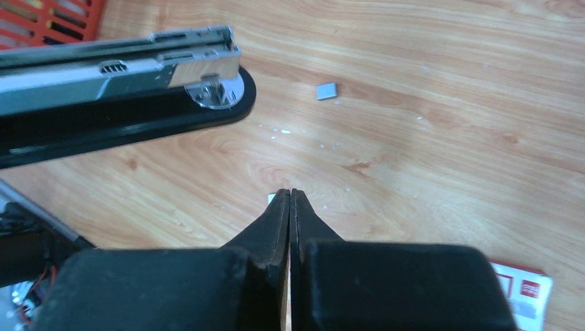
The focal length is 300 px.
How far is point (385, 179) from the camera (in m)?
0.242
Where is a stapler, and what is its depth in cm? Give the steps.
Location: (96, 96)
Endpoints: (111, 41), (130, 143)
Span in the image = √((130 - 111)² + (143 - 41)²) = 104 px
Physical span ≈ 3.9 cm
Distance from the camera = focal length · physical span / span in the image = 300 · 3.9 / 104 = 11.2 cm
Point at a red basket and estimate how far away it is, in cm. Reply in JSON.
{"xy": [39, 22], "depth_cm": 31.8}
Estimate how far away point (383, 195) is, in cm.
24.2
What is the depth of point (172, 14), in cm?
33.9
